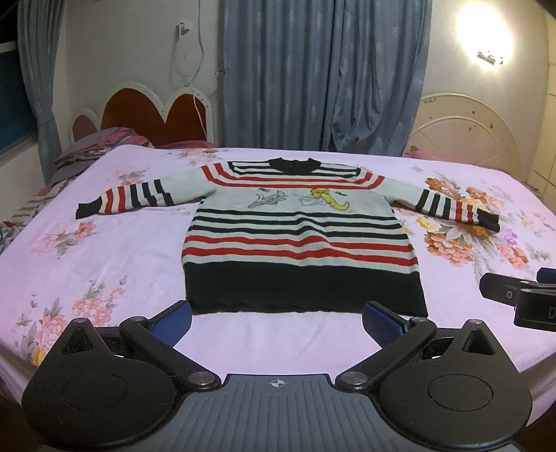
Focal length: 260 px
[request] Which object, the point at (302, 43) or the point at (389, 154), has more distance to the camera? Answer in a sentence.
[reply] Of the point at (302, 43) and the point at (389, 154), the one farther from the camera is the point at (389, 154).
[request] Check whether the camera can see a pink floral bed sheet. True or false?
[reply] true
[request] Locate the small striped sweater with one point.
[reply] (299, 240)
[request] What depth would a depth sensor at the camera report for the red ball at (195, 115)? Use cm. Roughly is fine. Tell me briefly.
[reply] I can't see the red ball here.
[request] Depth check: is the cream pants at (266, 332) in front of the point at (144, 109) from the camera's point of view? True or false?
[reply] This photo doesn't show any cream pants.
